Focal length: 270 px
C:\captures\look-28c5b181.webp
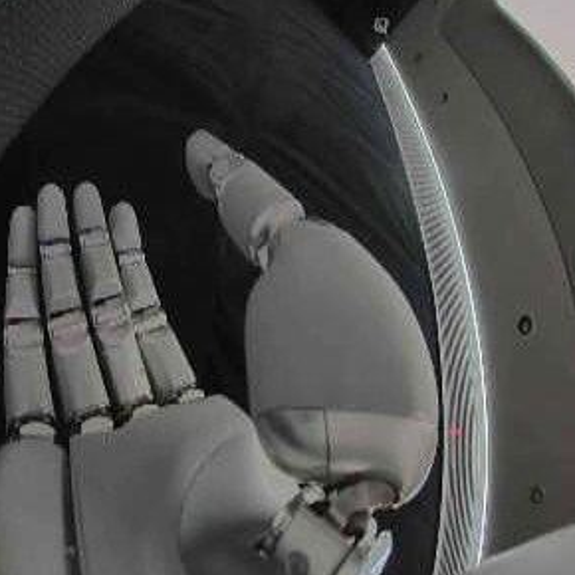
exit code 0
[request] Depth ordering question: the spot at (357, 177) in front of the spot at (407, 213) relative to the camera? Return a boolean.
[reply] true
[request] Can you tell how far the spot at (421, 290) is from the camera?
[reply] 1.359 meters
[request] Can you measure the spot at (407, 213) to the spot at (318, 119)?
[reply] 0.832 meters
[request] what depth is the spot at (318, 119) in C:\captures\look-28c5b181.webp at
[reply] 1.024 meters
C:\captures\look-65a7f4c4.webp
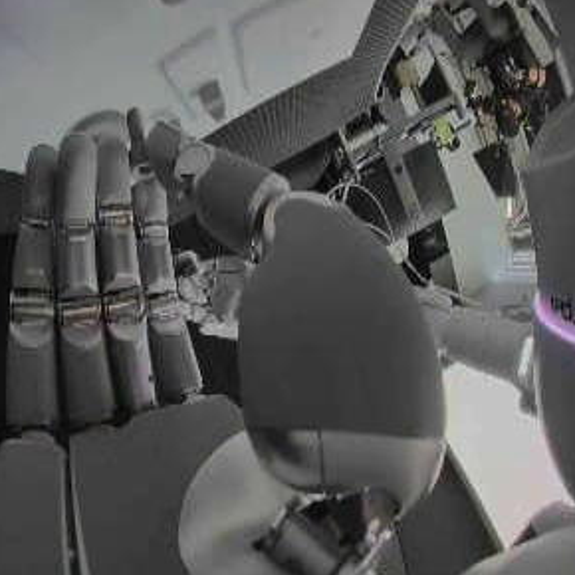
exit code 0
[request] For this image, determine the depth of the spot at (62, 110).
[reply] 0.127 meters
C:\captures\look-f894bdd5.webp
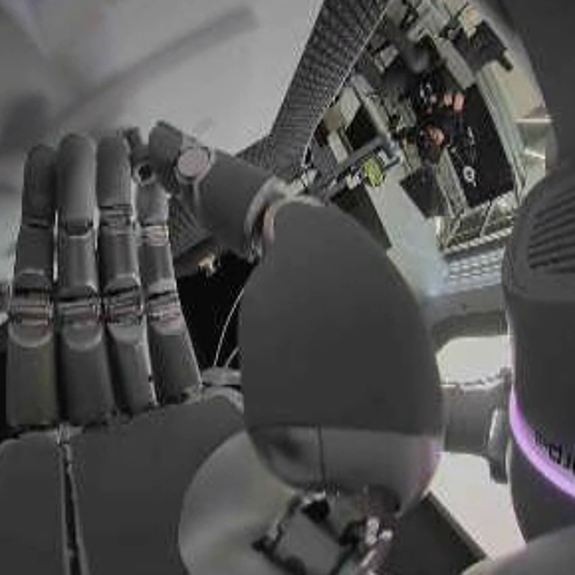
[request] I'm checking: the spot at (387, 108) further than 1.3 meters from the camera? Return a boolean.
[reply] true
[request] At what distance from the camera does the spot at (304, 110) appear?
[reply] 0.266 meters
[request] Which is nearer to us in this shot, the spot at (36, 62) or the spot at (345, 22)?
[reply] the spot at (36, 62)
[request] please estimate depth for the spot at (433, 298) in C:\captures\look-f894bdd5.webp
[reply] 3.371 meters
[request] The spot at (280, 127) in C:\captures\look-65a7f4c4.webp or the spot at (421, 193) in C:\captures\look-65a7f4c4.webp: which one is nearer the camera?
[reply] the spot at (280, 127) in C:\captures\look-65a7f4c4.webp
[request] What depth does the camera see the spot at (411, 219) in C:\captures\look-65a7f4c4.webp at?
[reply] 1.213 meters
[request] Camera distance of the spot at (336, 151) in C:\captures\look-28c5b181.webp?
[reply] 1.056 meters
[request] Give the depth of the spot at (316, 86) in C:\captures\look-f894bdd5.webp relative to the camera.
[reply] 0.228 meters
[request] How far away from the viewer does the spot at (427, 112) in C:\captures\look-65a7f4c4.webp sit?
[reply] 1.103 meters
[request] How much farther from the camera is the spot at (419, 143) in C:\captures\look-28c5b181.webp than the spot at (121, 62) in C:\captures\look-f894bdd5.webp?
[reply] 1.810 meters
